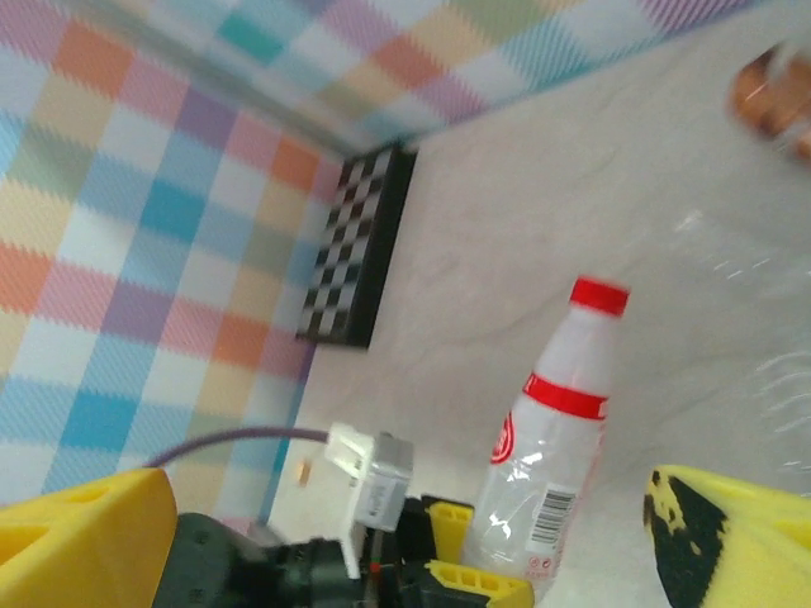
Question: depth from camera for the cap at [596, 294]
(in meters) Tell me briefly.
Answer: Close to 0.271 m.

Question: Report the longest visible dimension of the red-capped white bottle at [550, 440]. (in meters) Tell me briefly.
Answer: 0.172 m end to end.

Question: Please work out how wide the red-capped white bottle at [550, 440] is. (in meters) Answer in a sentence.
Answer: It measures about 0.054 m.

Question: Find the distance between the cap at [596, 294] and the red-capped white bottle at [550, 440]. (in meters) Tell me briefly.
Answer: Roughly 0.083 m in a straight line.

